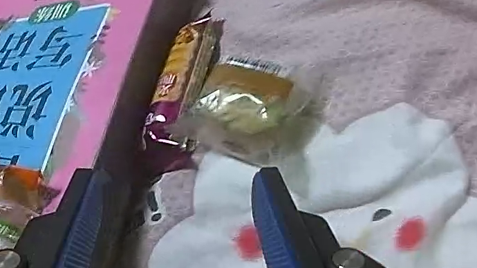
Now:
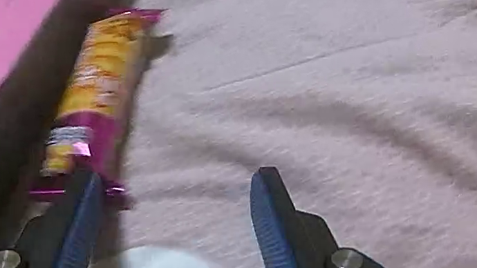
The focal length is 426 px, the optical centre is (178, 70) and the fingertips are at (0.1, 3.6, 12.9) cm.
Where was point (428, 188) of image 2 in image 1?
[441, 25]
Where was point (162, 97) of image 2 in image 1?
[249, 19]
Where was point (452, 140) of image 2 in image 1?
out of view
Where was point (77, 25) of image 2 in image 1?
out of view
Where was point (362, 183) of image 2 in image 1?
[391, 30]
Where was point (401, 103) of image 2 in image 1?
out of view
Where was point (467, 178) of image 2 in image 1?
[471, 12]
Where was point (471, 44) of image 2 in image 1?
out of view
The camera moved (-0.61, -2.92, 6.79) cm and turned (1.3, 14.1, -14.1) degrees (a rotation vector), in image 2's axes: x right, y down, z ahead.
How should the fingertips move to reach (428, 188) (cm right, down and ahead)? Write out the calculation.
Match in image 1: (441, 25)
Lens distortion: significant, but it mostly cancels in the depth
Corrected for the turn = (441, 25) rotated by (-1.3, -14.1, 14.1) degrees = (315, 85)
Shift in x = 315 − 428 = -113 px
Pixels from centre = 315 − 178 = 137 px
Depth = (focal length × move right − pixels from centre × move ahead) ÷ shift = (426 × (-0.61) − 137 × 6.79) ÷ (-113) = (-259.86 − 930.23) ÷ (-113) = -1190.09 ÷ (-113) = 10.5 cm
Right of the camera ≈ 7.3 cm
Down from the camera ≈ 3.5 cm
From the fingertips = (right, down, depth) − fingertips = (7.3, 3.5, 10.5) − (0.1, 3.6, 12.9) = (7.2, -0.1, -2.4) cm
Between the fingers? no
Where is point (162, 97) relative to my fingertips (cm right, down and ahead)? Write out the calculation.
Match in image 1: (249, 19)
Lens distortion: small
Corrected for the turn = (249, 19) rotated by (-1.3, -14.1, 14.1) degrees = (153, 35)
Shift in y = 35 − 97 = -62 px
Pixels from centre = 35 − 70 = -35 px
Depth = (focal length × move down − pixels from centre × move ahead) ÷ shift = (426 × (-2.92) − (-35) × 6.79) ÷ (-62) = (-1243.92 − (-237.65)) ÷ (-62) = -1006.27 ÷ (-62) = 16.2 cm
Right of the camera = (x − centre x) × depth ÷ focal length = (162 − 178) × 16.2 ÷ 426 = -0.6 cm
Down from the camera = (y − centre y) × depth ÷ focal length = (97 − 70) × 16.2 ÷ 426 = 1.0 cm
From the fingertips = (right, down, depth) − fingertips = (-0.6, 1.0, 16.2) − (0.1, 3.6, 12.9) = (-0.7, -2.6, 3.3) cm
Between the fingers? no
